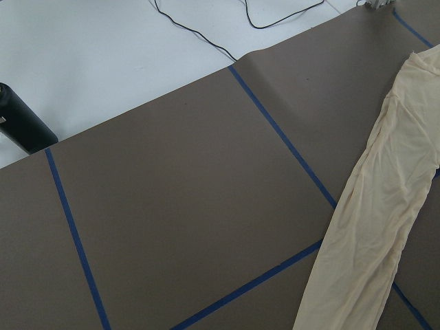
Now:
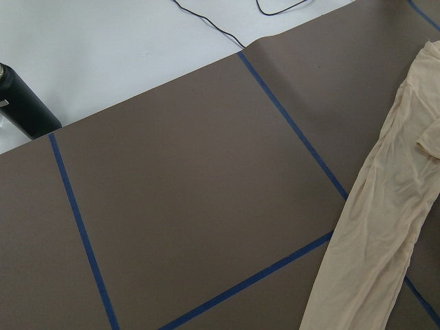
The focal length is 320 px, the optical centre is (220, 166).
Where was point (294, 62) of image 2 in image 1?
[283, 75]
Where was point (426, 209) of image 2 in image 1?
[413, 216]
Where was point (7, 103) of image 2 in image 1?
[4, 120]
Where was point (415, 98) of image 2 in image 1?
[401, 108]
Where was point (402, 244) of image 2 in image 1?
[390, 251]
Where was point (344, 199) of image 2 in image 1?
[332, 207]
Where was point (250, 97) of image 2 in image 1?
[241, 109]
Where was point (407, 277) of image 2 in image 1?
[395, 283]
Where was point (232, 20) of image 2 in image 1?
[223, 34]
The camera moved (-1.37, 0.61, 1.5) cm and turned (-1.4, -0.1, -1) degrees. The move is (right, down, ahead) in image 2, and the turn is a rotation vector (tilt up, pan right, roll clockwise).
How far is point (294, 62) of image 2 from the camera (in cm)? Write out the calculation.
Same point in image 1: (283, 75)
Lens distortion: small
Without the rotation = (283, 75) rotated by (1.4, 0.1, 1) degrees = (286, 68)
Shift in x = 286 - 294 = -8 px, too small to triangulate
Depth by eye ≈ 63.9 cm
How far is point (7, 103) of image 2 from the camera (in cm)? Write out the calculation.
Same point in image 1: (4, 120)
Lens distortion: small
Without the rotation = (4, 120) rotated by (1.4, 0.1, 1) degrees = (5, 108)
Shift in y = 108 - 103 = 5 px, too small to triangulate
Depth by eye ≈ 55.7 cm
